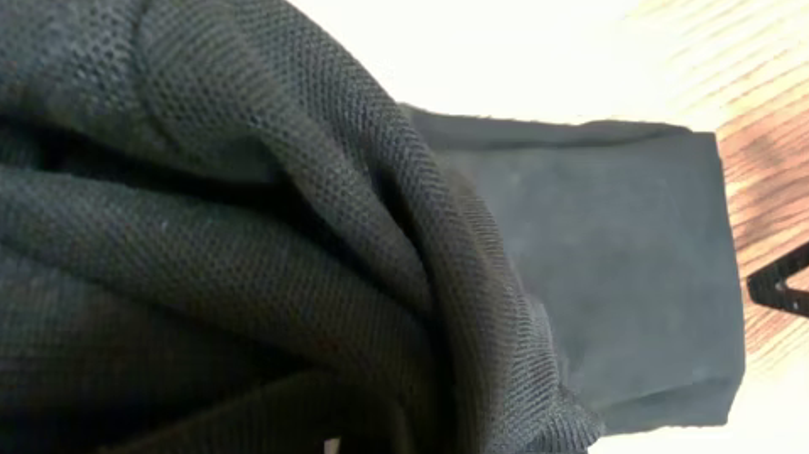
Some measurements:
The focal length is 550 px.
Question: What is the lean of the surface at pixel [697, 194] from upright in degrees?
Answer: 86 degrees

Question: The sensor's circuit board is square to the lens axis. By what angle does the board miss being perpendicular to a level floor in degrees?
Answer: 79 degrees

